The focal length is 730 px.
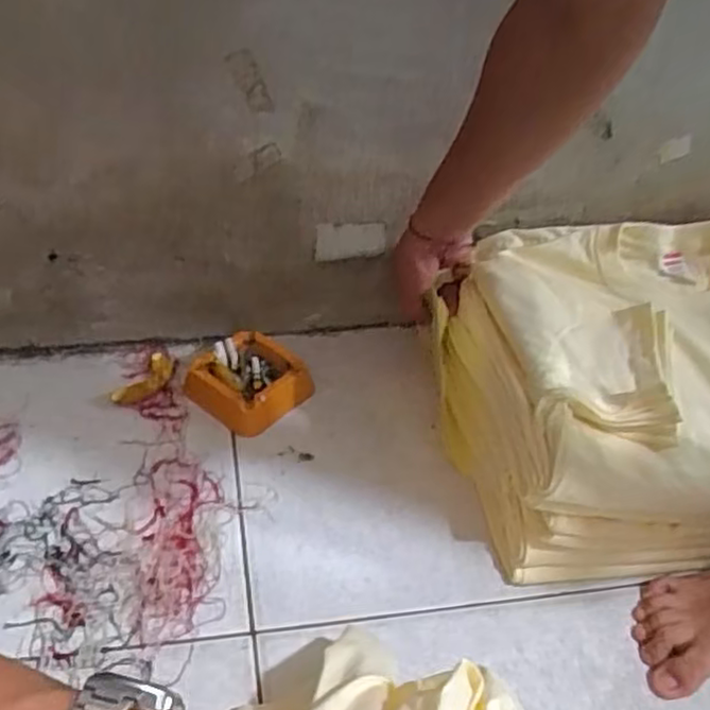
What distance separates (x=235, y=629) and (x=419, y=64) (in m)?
0.527

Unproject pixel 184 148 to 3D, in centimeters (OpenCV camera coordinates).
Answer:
(-16.1, -19.3, 70.2)

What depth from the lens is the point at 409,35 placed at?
66.4 centimetres

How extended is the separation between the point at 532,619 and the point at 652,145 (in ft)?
1.586

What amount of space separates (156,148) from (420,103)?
25.2 centimetres

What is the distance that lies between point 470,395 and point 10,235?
487 mm

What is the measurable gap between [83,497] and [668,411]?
1.734 feet

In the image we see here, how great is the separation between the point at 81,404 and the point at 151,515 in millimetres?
166

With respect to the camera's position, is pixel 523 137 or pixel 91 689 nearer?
pixel 91 689

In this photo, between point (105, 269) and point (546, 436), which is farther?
point (105, 269)

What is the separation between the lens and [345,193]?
2.491ft

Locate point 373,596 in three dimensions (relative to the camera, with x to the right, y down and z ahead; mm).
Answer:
(16, 216, 631)

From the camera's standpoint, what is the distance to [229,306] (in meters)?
0.836

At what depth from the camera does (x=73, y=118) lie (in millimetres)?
663

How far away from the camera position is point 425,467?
739 mm

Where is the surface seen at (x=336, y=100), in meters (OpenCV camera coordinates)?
(-0.017, -0.231, 0.691)

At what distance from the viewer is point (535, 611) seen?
63.0cm

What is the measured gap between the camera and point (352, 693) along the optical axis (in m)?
0.434

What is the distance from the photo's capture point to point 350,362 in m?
0.847

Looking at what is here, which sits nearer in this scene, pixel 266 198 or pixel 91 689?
pixel 91 689

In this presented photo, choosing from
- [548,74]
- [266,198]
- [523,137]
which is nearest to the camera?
[548,74]

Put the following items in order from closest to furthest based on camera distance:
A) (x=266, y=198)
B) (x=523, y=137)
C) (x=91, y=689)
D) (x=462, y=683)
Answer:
(x=91, y=689), (x=462, y=683), (x=523, y=137), (x=266, y=198)

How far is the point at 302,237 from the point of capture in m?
0.788
